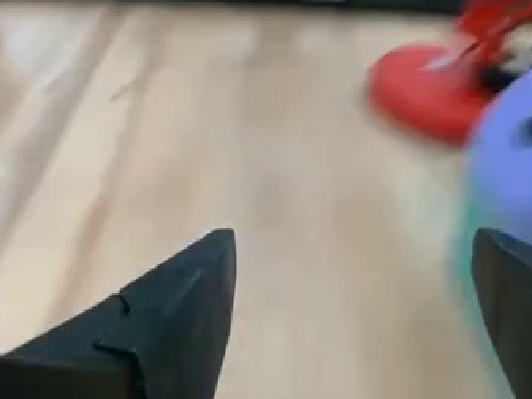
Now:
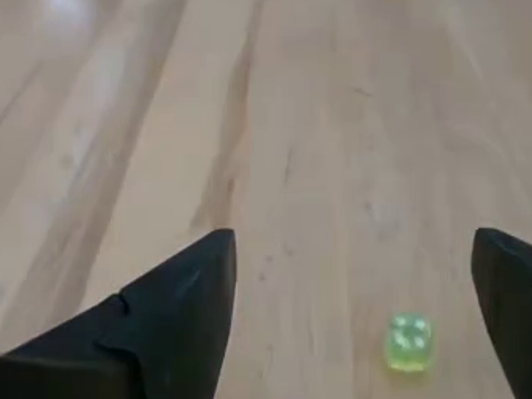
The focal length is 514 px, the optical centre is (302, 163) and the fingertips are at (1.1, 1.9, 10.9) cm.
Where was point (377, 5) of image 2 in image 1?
[229, 153]
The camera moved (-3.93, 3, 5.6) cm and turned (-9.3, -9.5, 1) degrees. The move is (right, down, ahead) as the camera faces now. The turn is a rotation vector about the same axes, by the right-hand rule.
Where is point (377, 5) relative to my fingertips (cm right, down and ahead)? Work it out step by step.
In image 1: (229, 153)
Lens distortion: small
Corrected for the turn = (229, 153) rotated by (9.3, 9.5, -1) degrees = (314, 69)
Disparity in y = 69 - 5 = 64 px
Pixels from centre = 69 - 163 = -94 px
Depth = (focal length × move down - pixels from centre × move ahead) / disparity = (514 × 3 - (-94) × 5.6) / 64 = (1542 - (-526.4)) / 64 = 2068.4 / 64 = 32.3 cm
Right of the camera = (x - centre x) × depth / focal length = (377 - 302) × 32.3 / 514 = 4.7 cm
Down from the camera = (y - centre y) × depth / focal length = (5 - 163) × 32.3 / 514 = -9.9 cm
Offset = (right, down, depth) - fingertips = (4.7, -9.9, 32.3) - (1.1, 1.9, 10.9) = (3.6, -11.8, 21.4) cm
Between the fingers? no
